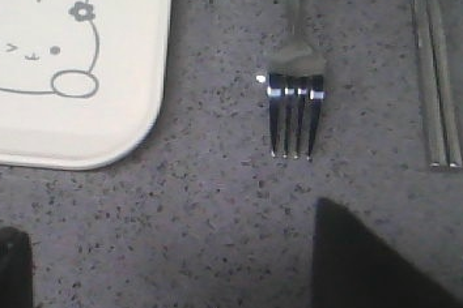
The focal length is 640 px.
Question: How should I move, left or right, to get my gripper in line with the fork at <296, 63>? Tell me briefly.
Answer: With the gripper as reference, the fork at <296, 63> sits to the right.

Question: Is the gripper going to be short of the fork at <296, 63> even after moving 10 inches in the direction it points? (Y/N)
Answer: N

